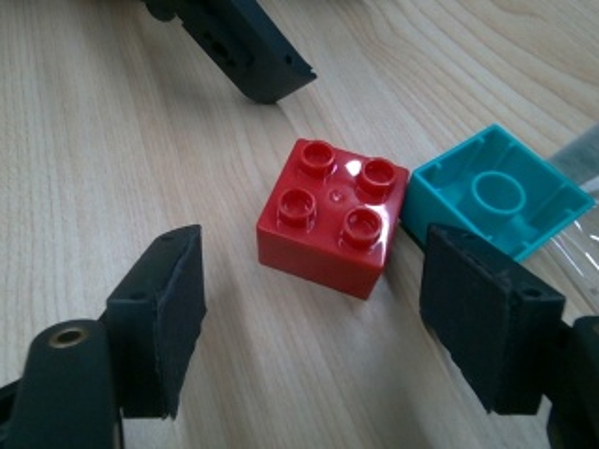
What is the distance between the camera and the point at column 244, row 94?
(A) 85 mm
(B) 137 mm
B
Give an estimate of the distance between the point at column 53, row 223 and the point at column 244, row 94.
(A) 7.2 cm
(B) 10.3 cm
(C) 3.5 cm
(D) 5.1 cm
A
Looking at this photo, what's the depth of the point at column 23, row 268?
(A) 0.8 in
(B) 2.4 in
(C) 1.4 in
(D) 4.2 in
D
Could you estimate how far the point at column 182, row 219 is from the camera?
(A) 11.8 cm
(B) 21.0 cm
A
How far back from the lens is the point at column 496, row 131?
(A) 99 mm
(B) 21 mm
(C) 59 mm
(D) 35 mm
A
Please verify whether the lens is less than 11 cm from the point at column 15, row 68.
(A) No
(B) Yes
A
